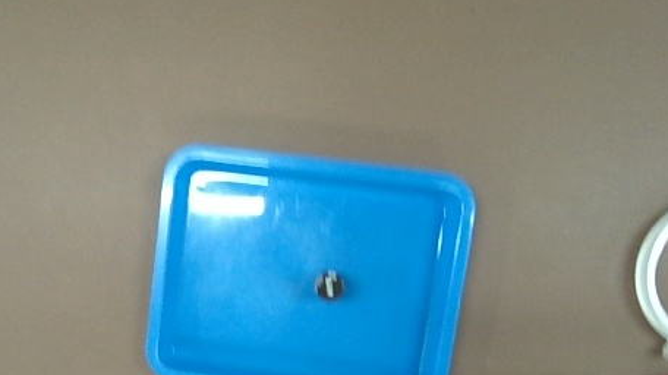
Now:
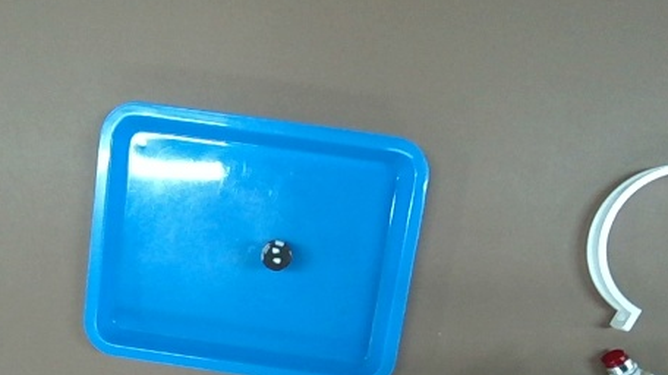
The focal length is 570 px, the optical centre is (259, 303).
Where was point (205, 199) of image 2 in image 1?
[261, 234]
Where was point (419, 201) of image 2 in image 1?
[466, 233]
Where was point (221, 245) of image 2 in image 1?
[276, 277]
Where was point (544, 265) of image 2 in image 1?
[592, 295]
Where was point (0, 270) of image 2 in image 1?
[68, 301]
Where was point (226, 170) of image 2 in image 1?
[280, 206]
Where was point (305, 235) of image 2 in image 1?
[356, 266]
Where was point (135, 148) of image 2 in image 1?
[196, 188]
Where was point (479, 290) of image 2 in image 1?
[527, 319]
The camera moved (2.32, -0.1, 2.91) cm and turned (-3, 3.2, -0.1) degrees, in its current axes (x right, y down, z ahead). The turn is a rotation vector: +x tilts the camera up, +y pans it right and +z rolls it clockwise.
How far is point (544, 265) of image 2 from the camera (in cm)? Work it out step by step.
Match in image 1: (592, 295)
Lens distortion: small
Corrected for the turn = (592, 295) rotated by (3, -3.2, 0.1) degrees = (551, 266)
Shift in x = 551 - 544 = 7 px, too small to triangulate
Depth by eye ≈ 60.5 cm
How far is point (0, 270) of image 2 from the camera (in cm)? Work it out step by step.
Match in image 1: (68, 301)
Lens distortion: small
Corrected for the turn = (68, 301) rotated by (3, -3.2, 0.1) degrees = (32, 270)
Shift in x = 32 - 0 = 32 px
Pixels from centre = 32 - 259 = -227 px
Depth = (focal length · move right - pixels from centre · move ahead) / shift = (570 · 2.32 - (-227) · 2.91) / 32 = (1322.4 - (-660.57)) / 32 = 1982.97 / 32 = 62.0 cm
